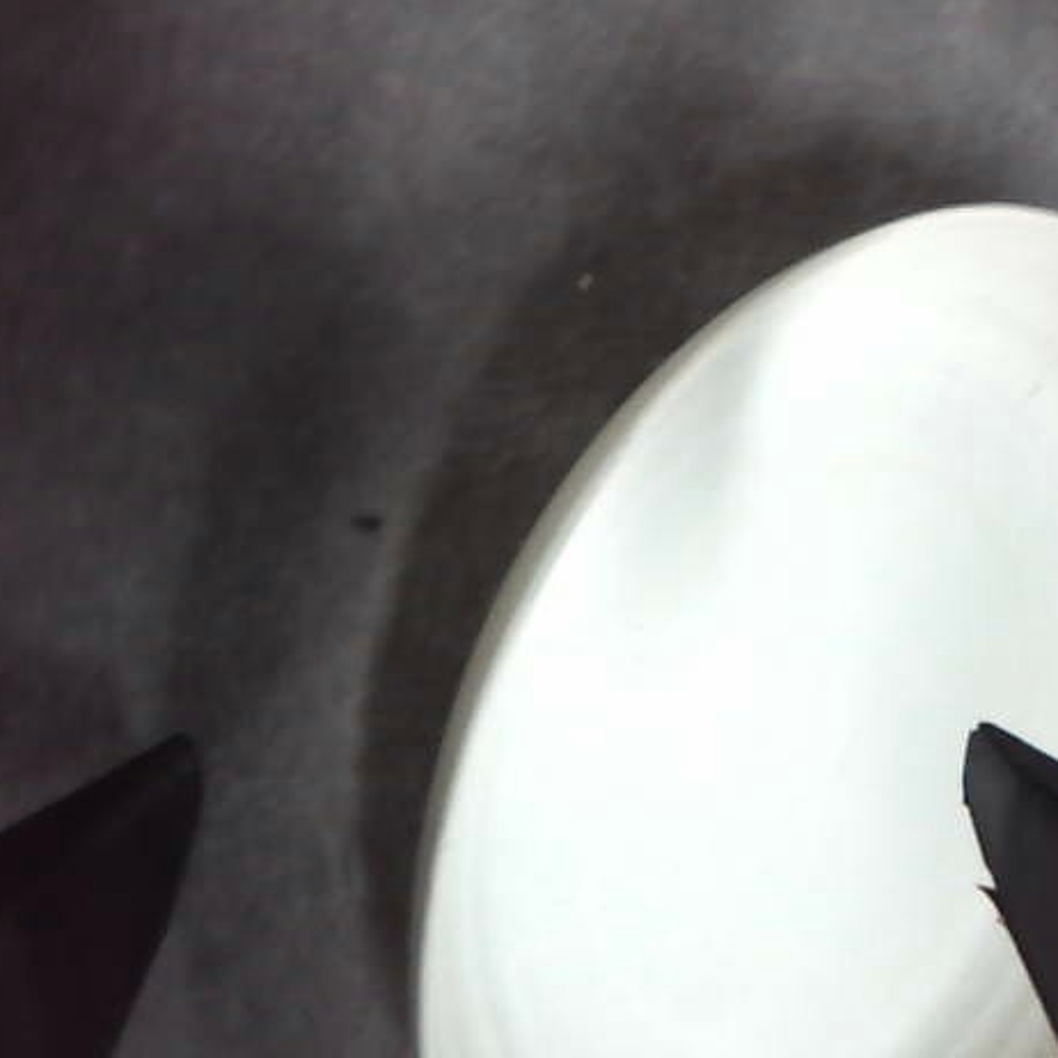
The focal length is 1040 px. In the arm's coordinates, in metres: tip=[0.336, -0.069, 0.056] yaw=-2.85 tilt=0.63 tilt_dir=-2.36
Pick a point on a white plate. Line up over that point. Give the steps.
White plate: at (846, 713)
Going straight down, the gripper lands at: (478, 702)
Error right in the image: about 0.082 m
Error up in the image: about -0.016 m
Image right, in the arm's axes = (cos(yaw), sin(yaw)) = (cos(-2.85), sin(-2.85)) = (-0.958, -0.287)
Image up, in the arm's axes = (-sin(yaw), cos(yaw)) = (0.287, -0.958)
Move = error right * image right + error up * image up = 0.082 * (-0.958, -0.287) + (-0.016) * (0.287, -0.958) = (-0.083, -0.008) m
Goal = tip + move = (0.336, -0.069) + (-0.083, -0.008) = (0.253, -0.077) m
Distance to move = sqrt((-0.083)^2 + (-0.008)^2) = 0.083 m
Lined up before moving (within 0.02 m)? 0.083 >= 0.02, so no
